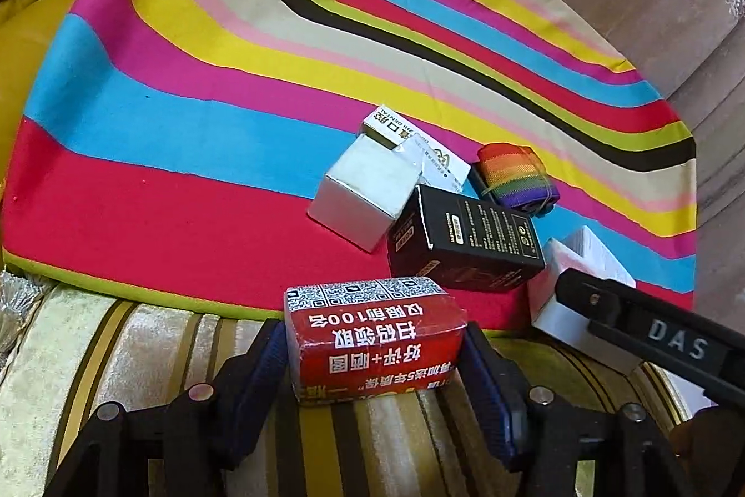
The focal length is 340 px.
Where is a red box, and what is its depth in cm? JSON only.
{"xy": [376, 341], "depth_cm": 9.6}
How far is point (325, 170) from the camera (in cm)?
20.1
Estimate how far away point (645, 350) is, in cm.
8.7
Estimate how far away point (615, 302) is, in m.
0.110
